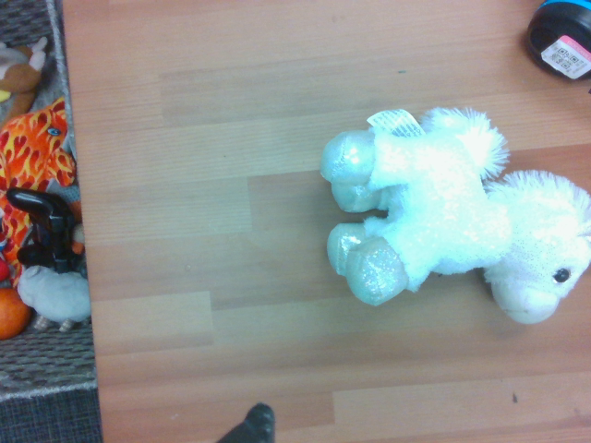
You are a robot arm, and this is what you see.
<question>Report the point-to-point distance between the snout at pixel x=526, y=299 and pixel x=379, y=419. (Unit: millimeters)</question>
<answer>About 127 mm</answer>
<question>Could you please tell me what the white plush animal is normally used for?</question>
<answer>Playing and cuddling</answer>
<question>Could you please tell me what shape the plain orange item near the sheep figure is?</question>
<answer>The plain orange item is round.</answer>
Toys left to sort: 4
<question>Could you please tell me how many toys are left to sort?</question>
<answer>4 toys</answer>
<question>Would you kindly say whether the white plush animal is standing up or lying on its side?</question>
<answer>Lying on its side</answer>
